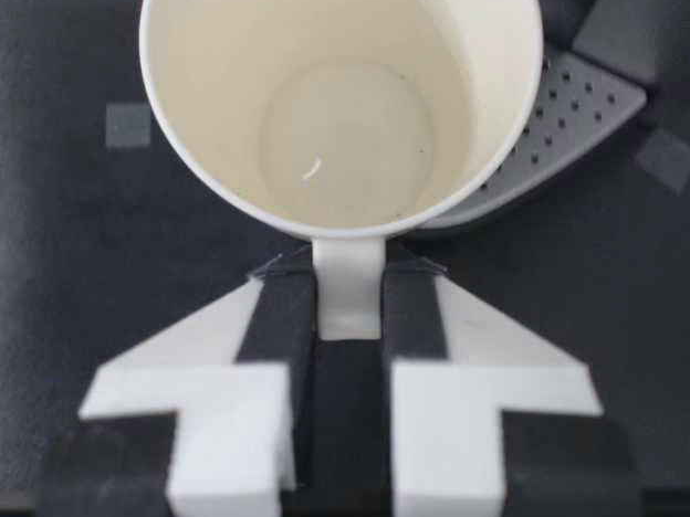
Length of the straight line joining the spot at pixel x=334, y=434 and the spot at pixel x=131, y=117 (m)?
0.157 metres.

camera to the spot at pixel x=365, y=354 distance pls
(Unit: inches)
11.1 inches.

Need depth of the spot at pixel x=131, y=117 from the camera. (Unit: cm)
29.9 centimetres.

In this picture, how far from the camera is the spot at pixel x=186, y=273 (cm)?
28.7 centimetres.

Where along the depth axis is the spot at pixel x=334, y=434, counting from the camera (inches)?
10.9 inches.

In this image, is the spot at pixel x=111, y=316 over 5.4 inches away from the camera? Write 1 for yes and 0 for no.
1

